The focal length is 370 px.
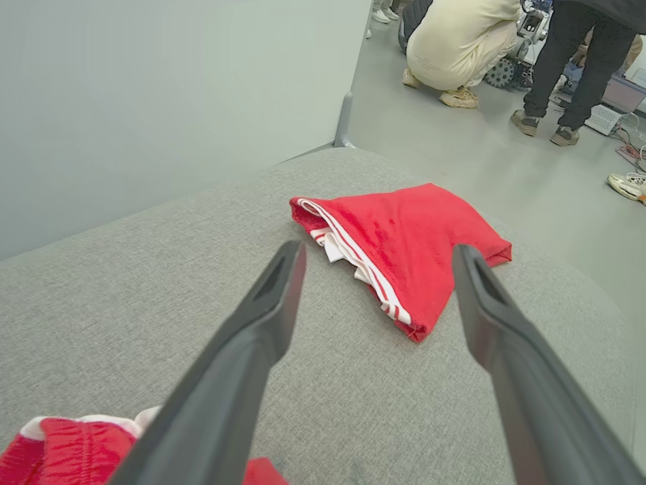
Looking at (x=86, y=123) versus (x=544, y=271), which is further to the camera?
(x=86, y=123)

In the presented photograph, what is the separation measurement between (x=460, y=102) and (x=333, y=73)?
1.141 m

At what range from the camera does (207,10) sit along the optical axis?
58.6cm

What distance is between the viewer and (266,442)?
21.8 centimetres

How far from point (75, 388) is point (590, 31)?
6.877ft

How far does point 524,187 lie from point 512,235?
1.029 m

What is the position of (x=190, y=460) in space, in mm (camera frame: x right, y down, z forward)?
(-21, 34, 59)

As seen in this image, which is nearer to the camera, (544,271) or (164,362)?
(164,362)

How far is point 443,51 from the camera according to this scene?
1.633 metres

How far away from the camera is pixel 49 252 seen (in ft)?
1.000

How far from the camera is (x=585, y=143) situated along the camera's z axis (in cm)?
193.0

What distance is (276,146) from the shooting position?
0.921 metres

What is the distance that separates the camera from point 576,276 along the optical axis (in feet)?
1.391

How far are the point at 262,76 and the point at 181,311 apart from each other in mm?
623

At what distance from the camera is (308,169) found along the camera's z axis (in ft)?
1.576

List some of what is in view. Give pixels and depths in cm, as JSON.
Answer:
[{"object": "folded garment", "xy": [408, 241], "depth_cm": 35.4}, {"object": "scrap", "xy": [57, 457], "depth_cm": 15.8}]

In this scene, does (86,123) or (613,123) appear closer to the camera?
(86,123)

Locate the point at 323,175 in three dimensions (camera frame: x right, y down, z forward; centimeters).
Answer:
(0.0, -8.6, 47.5)
